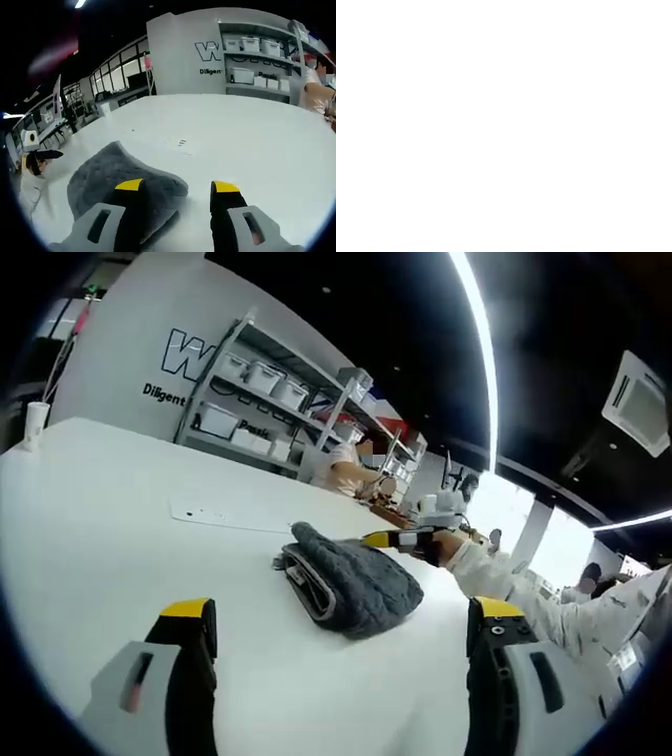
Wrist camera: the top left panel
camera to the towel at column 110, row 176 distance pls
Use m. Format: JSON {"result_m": 0.142}
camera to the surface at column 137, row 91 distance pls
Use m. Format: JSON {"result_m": 2.336}
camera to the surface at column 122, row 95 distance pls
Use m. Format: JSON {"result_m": 2.003}
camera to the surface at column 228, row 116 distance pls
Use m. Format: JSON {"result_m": 0.377}
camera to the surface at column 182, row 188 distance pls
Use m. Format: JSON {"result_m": 0.130}
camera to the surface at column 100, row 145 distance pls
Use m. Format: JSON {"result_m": 0.326}
